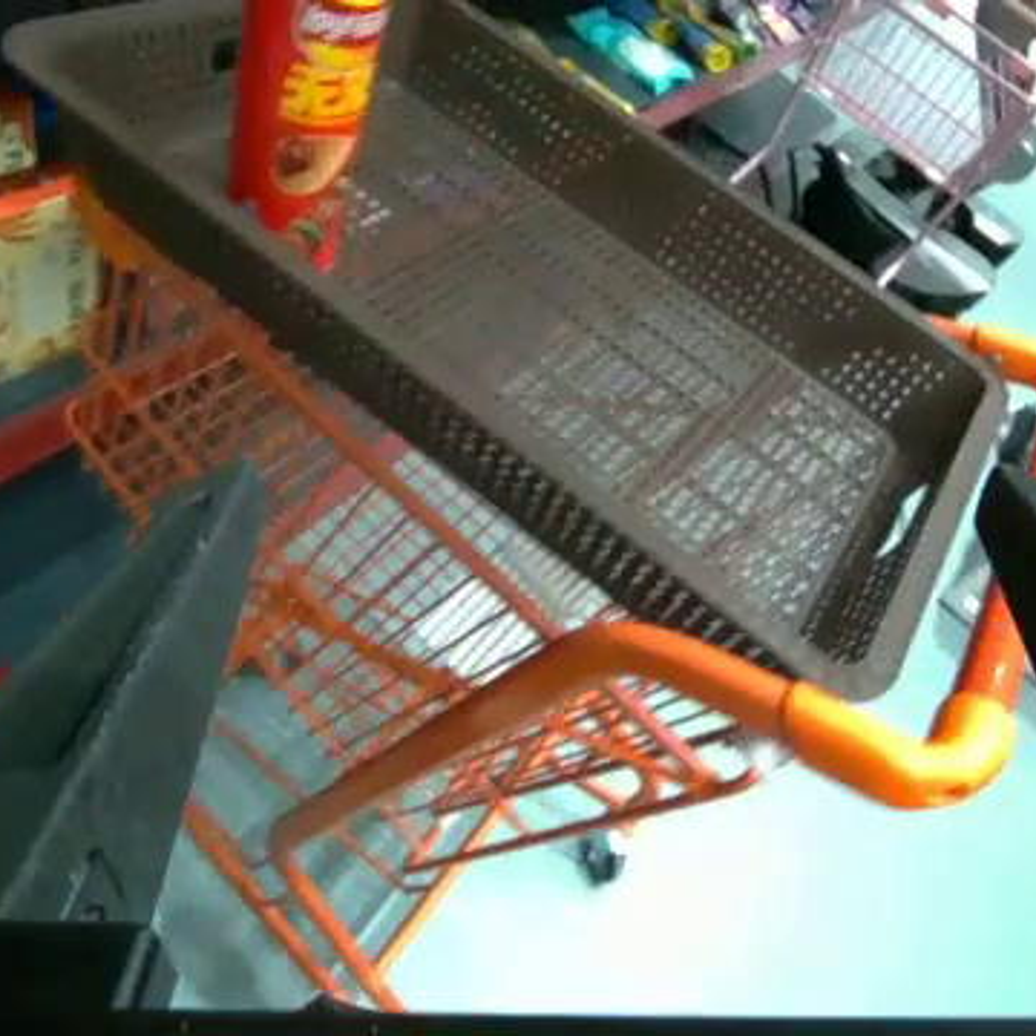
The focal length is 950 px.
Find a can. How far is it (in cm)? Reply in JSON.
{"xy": [306, 116], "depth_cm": 47.5}
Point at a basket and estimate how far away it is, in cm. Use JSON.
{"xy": [623, 375], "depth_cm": 61.6}
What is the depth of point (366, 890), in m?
1.033
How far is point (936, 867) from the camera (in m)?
1.388
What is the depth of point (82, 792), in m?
0.073
